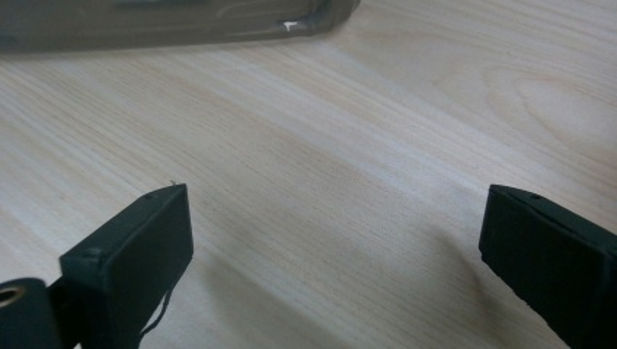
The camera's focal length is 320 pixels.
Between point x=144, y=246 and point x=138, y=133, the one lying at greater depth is point x=138, y=133.
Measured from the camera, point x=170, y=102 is 133 millimetres away.
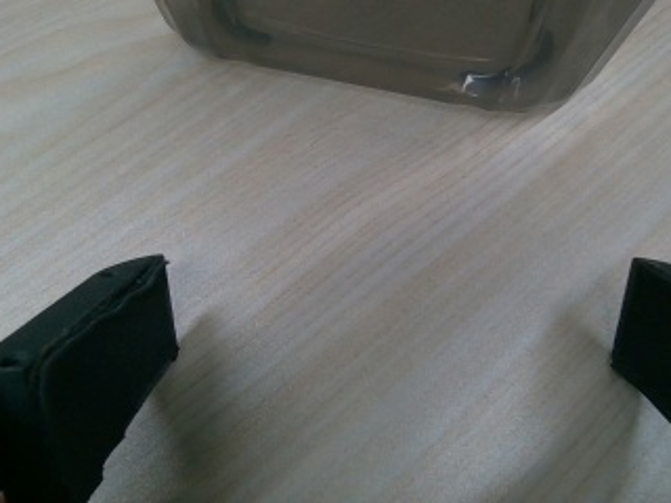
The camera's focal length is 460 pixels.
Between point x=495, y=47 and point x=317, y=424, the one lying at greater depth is point x=495, y=47.
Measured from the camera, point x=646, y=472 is 90 millimetres away.
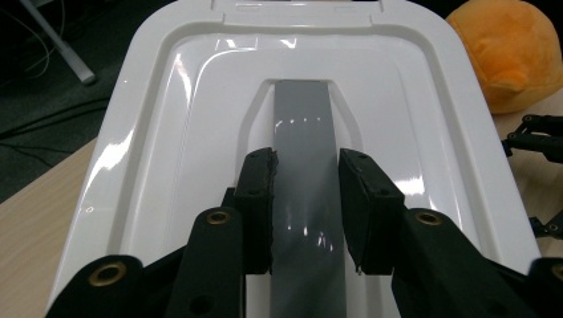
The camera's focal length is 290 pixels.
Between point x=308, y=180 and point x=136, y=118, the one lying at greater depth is point x=136, y=118.
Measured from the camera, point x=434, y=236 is 65 millimetres away.
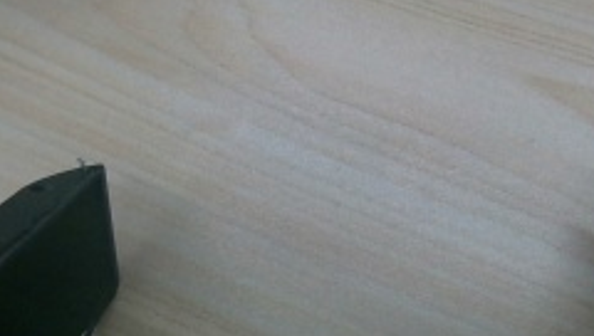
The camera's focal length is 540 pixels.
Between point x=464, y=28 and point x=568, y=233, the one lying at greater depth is point x=464, y=28.
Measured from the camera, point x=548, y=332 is 92 millimetres away.
